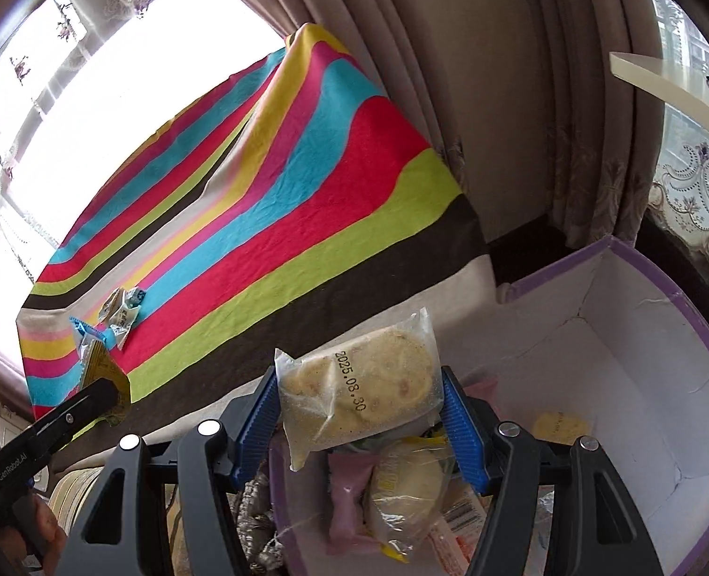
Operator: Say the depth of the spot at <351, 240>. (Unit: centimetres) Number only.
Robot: 21.3
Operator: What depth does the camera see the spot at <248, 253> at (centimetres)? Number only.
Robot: 25.9
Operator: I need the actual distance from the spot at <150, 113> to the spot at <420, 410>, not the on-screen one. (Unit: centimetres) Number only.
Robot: 76.0
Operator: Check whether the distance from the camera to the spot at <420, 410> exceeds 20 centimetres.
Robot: no
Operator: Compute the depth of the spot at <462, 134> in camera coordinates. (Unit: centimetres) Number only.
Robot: 51.4
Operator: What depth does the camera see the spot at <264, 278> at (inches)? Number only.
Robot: 8.9
